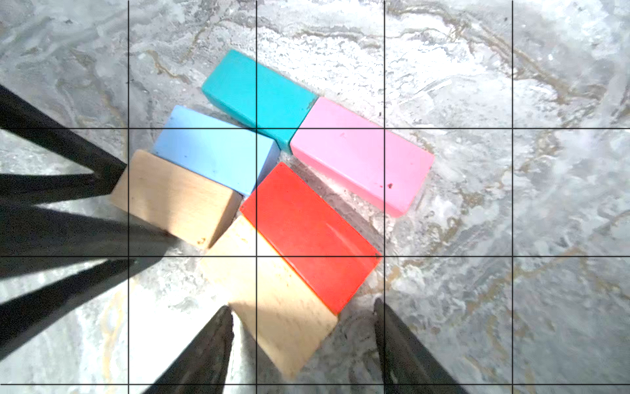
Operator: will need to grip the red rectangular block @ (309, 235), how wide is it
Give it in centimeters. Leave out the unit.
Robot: 2.8
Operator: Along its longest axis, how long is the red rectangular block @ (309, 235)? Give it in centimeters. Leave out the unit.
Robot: 5.7
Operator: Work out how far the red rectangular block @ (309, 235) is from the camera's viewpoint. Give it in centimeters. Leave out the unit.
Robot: 9.3
